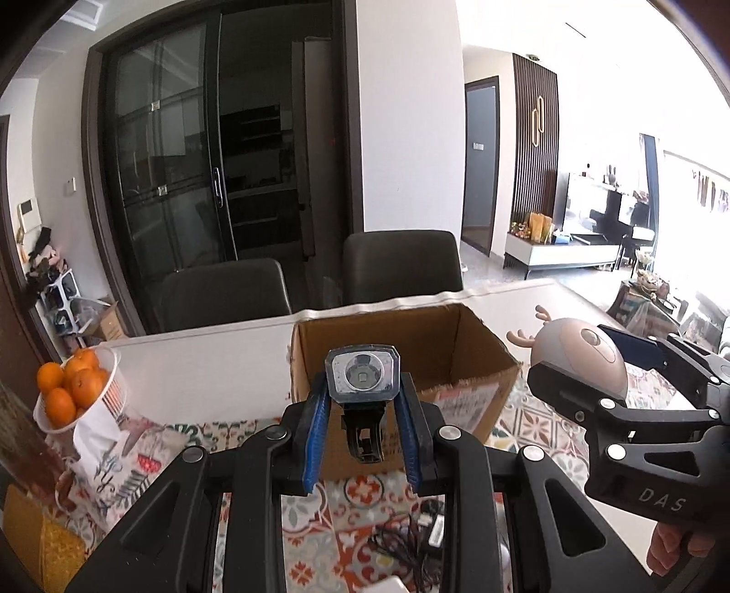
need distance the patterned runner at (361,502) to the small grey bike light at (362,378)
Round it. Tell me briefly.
About 0.27 m, straight-line.
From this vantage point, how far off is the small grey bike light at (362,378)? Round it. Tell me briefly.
I'd say 0.10 m.
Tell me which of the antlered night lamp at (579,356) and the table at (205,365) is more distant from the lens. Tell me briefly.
The table is deeper.
